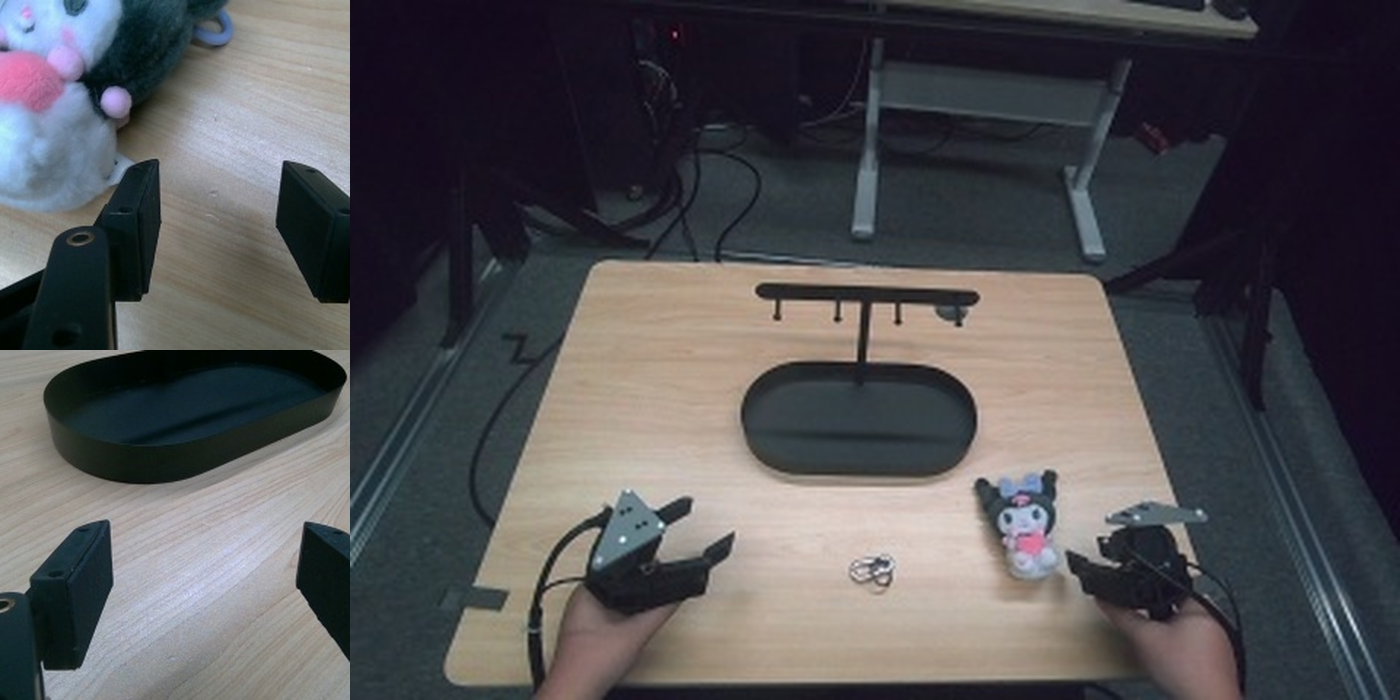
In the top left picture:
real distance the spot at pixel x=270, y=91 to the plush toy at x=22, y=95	9.7 cm
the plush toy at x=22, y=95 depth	8.4 cm
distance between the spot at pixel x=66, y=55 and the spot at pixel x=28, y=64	1.1 cm
